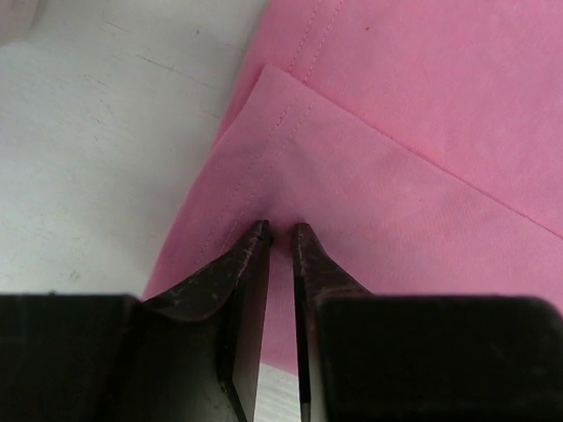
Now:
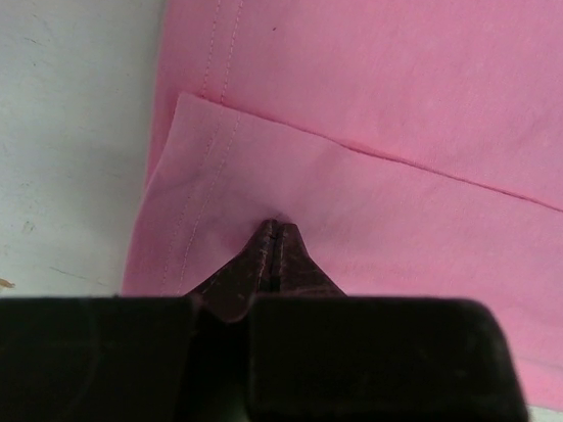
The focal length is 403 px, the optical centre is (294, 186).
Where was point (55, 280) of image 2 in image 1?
hidden
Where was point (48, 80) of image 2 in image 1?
[106, 152]
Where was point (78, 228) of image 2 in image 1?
[116, 280]
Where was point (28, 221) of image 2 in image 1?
[75, 270]
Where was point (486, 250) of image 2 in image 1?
hidden
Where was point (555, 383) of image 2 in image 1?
out of view
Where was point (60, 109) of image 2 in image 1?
[113, 177]
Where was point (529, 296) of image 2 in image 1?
hidden
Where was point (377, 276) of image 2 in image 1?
hidden
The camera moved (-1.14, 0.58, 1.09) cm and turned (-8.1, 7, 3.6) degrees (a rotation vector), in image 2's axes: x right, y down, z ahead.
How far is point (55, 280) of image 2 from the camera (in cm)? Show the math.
Same point in image 1: hidden, so can't triangulate
Estimated depth ≈ 15.8 cm
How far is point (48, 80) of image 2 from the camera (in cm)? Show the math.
Same point in image 1: (106, 152)
Lens distortion: small
With the camera's turn undone = (106, 152) rotated by (8.1, -7, -3.6) degrees = (33, 104)
Disparity in y = 104 - 80 = 24 px
Pixels from centre = 104 - 186 = -82 px
Depth = (focal length × move down - pixels from centre × move ahead) / disparity = (403 × 0.58 - (-82) × 1.09) / 24 = (233.74 - (-89.38)) / 24 = 323.12 / 24 = 13.5 cm
